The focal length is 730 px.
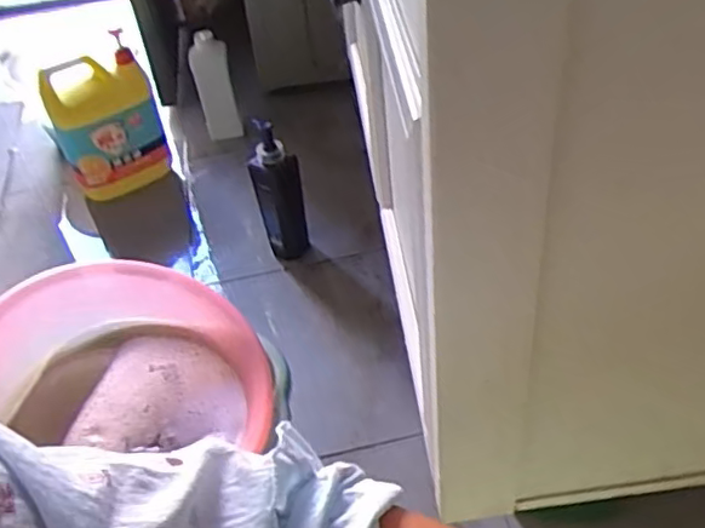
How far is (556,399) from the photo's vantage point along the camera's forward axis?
479 mm

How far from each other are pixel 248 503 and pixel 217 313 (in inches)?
28.78

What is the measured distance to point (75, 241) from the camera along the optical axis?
1806mm

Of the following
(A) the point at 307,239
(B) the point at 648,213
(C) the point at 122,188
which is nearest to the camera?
(B) the point at 648,213

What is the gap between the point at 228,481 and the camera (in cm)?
27.3

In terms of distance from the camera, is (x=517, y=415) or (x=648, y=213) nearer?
(x=648, y=213)

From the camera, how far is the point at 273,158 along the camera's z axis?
51.22 inches

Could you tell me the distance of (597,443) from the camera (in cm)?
48.7

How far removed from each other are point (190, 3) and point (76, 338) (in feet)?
6.25

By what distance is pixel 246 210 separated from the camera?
152.9cm

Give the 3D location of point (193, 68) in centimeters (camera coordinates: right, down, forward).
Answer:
(-38.3, -47.0, 175.7)

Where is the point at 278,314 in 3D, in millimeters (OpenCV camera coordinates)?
(-135, 91, 1325)

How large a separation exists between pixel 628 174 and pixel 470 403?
7.37 inches

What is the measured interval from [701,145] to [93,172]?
1.38 m

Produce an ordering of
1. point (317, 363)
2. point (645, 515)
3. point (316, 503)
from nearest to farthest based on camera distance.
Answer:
point (316, 503) → point (645, 515) → point (317, 363)

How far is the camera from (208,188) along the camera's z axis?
164.7cm

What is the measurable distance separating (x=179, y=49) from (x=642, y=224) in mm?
1669

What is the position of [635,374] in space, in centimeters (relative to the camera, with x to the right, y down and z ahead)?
(18.2, 7.1, 47.1)

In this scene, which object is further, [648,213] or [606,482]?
[606,482]

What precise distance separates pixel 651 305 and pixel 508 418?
4.60 inches

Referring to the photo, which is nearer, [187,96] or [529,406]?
[529,406]

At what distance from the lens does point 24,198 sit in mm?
1719

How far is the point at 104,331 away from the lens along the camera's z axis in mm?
990
